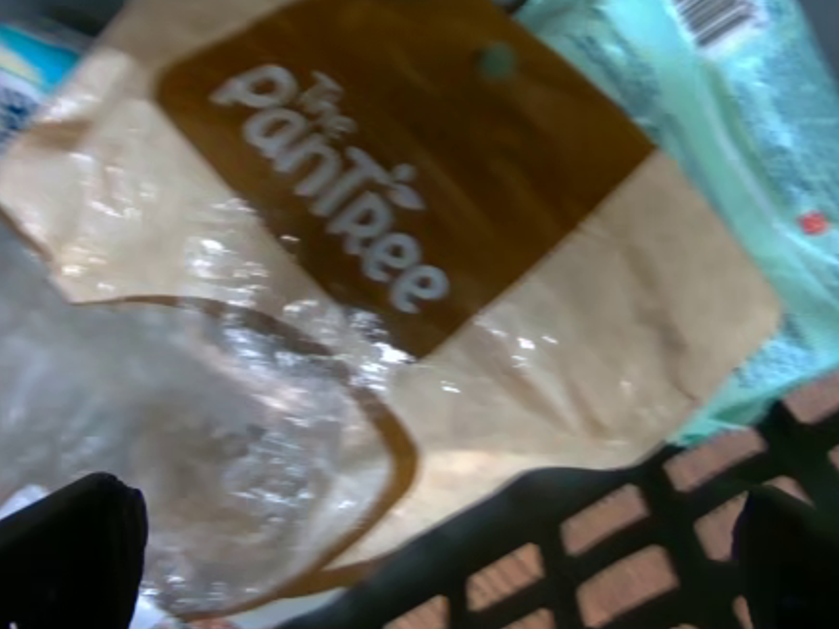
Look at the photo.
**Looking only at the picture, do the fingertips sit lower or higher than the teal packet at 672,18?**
lower

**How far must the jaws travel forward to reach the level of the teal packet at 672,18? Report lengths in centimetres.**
around 8.7 cm

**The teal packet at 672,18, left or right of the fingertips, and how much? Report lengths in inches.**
right: 2.2 in

